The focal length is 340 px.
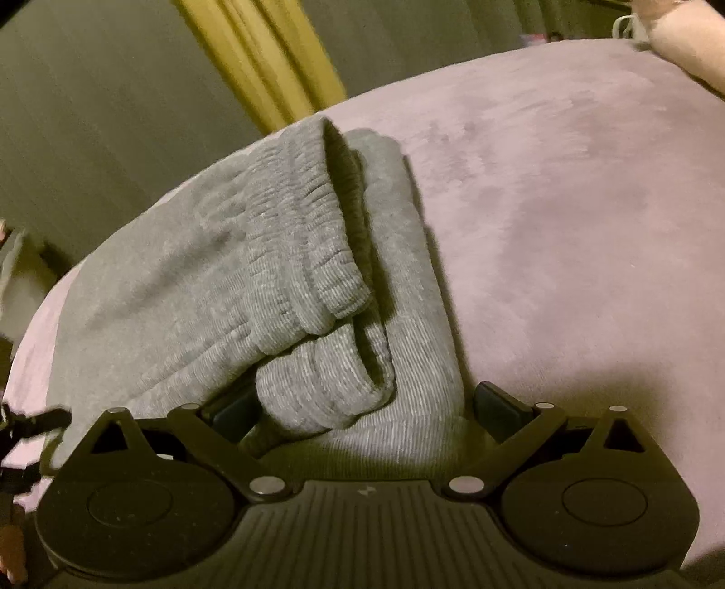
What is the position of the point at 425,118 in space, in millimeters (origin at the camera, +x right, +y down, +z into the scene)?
(53, -181, 272)

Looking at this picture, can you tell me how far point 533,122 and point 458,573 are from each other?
29.5cm

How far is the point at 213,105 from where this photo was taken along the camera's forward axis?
0.907m

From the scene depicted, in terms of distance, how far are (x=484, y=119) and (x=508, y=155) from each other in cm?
6.5

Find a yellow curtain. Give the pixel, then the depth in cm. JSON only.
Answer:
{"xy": [258, 59], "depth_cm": 82.2}

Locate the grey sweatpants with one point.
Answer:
(236, 281)

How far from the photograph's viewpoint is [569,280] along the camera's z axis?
0.144 m

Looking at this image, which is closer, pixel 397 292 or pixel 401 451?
pixel 401 451

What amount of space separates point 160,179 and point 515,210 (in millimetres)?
1353

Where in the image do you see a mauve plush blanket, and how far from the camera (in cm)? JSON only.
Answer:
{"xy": [566, 204], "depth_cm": 16.7}

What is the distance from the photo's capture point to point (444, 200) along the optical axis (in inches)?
7.99

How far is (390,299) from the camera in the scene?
0.152 meters

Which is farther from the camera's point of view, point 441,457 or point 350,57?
point 350,57

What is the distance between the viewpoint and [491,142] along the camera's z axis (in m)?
0.220

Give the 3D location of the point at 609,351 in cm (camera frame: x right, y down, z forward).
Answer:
(10.6, 1.7, 12.0)

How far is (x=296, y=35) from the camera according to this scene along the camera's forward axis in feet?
2.562

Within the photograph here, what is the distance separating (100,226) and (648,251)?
1.744 metres

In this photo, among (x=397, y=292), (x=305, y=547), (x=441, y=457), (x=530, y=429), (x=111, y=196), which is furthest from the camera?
(x=111, y=196)

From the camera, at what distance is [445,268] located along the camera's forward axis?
6.89 inches

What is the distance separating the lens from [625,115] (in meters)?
0.192
